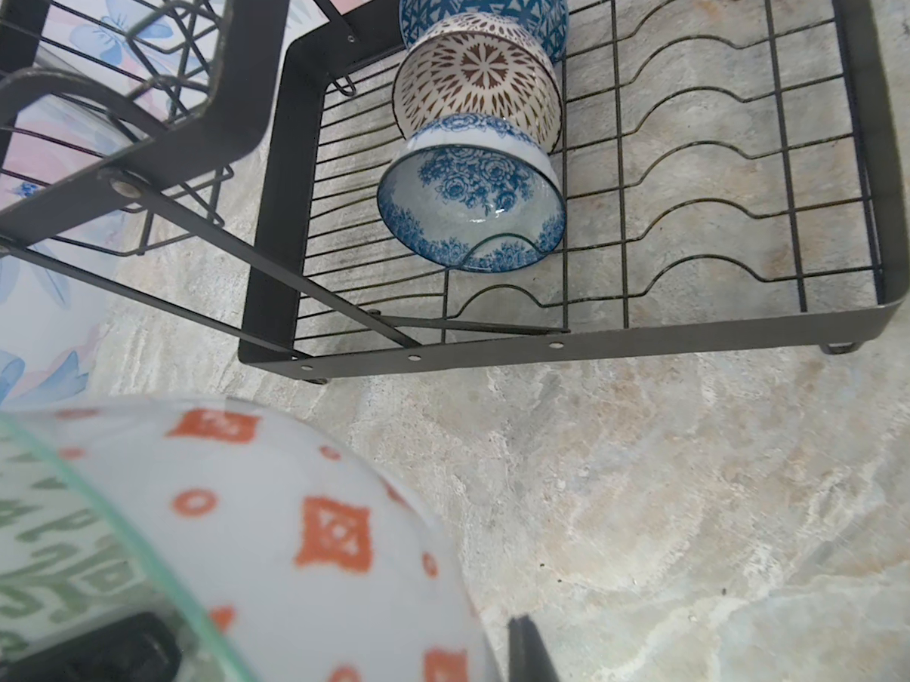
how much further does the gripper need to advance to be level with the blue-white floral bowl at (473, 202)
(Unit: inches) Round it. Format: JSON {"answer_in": 12}
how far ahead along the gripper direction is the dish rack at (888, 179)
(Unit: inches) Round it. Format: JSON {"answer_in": 7}
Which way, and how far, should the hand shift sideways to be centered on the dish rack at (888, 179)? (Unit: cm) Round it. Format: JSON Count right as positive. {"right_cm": 19}
